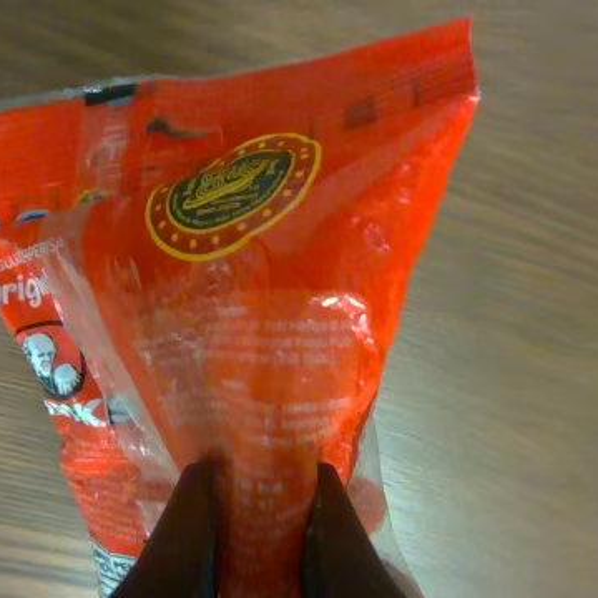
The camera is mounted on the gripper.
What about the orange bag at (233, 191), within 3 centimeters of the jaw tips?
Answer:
No
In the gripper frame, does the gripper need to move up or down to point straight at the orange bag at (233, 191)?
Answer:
Up
